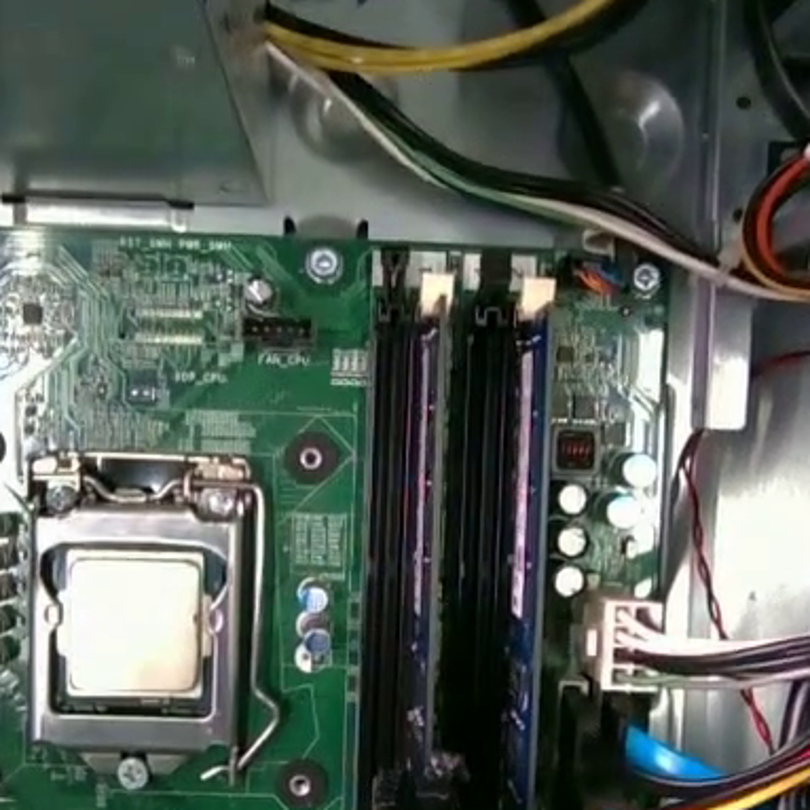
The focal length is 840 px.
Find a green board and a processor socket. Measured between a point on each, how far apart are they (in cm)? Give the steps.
Green board: at (155, 343), depth ≈ 18.9 cm
Processor socket: at (142, 620), depth ≈ 18.5 cm
Difference in the image plane ≈ 6.2 cm
Depth difference = 18.9 - 18.5 = 0.4 cm
Total distance = √(difference in the image plane² + depth difference²) = √(6.2² + 0.4²) = 6.2 cm
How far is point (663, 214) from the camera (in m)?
0.200
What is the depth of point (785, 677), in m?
0.148
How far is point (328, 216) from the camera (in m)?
0.198
